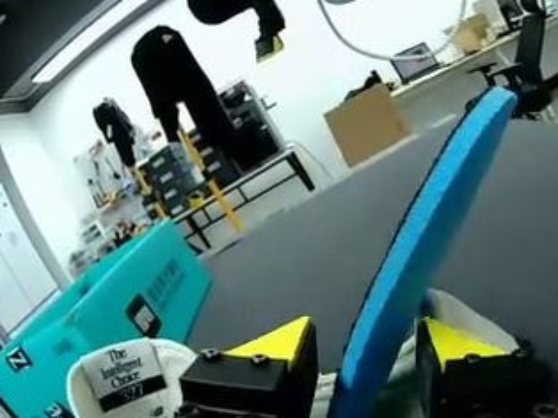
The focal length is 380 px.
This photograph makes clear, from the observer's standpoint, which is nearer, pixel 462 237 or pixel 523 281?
pixel 523 281

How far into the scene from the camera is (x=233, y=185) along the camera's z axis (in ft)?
9.204

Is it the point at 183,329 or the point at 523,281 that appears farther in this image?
the point at 183,329

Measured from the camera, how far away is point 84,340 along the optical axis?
36.7cm

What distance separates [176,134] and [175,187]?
0.914 m

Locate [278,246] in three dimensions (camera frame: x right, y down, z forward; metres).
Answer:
(-0.003, 0.072, 0.731)

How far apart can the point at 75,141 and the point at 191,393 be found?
3.967 meters

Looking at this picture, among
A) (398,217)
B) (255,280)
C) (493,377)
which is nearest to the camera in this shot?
(493,377)

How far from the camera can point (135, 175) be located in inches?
110.97

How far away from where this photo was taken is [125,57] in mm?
3158

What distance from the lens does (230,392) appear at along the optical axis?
82 millimetres

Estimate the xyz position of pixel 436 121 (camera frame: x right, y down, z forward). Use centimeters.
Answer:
(133.0, -74.6, 294.6)

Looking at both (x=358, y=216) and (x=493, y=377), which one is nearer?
(x=493, y=377)

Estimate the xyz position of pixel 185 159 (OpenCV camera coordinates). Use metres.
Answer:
(-0.751, -0.377, 2.909)

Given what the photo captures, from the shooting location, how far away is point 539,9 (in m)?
1.691

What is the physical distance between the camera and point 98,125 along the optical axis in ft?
8.361

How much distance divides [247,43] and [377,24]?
114.2 cm

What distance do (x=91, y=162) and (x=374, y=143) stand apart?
8.987 ft

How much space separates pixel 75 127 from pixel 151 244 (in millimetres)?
3418

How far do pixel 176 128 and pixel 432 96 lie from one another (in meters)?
2.102

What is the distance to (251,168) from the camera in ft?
9.258

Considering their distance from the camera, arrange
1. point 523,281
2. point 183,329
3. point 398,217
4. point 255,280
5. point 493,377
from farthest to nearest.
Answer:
point 255,280 → point 183,329 → point 398,217 → point 523,281 → point 493,377

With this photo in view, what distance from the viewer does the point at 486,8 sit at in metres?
2.626
